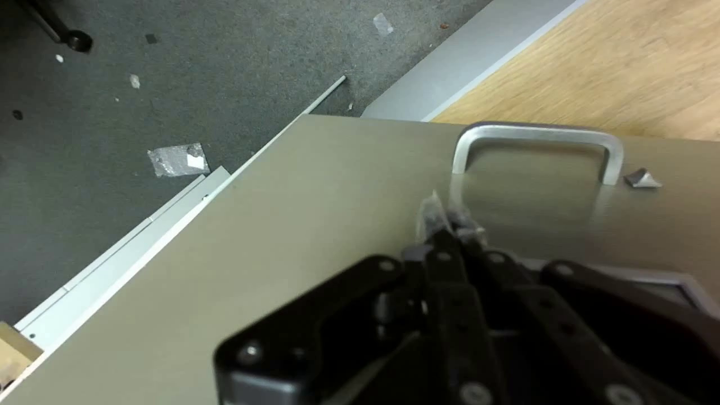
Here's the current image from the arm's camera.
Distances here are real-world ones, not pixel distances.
A straight line from point <75, 177> to point <427, 16> would be 68.0 inches long.
The camera sees point <458, 288> at a depth of 4.0 inches.
Comparing how far point <75, 177> and point <427, 16> are from the camera, the nearer is point <427, 16>.
The range from the camera to point <320, 103> is 60.0 inches.
From the look of it, point <369, 283> is 4.4 inches from the camera.
The distance from the camera to point <631, 118> comes out to 17.1 inches.
The distance between the lens and point <637, 102> is 16.8 inches.
Straight-line distance, point <369, 283> to point <320, 103>: 58.0 inches.
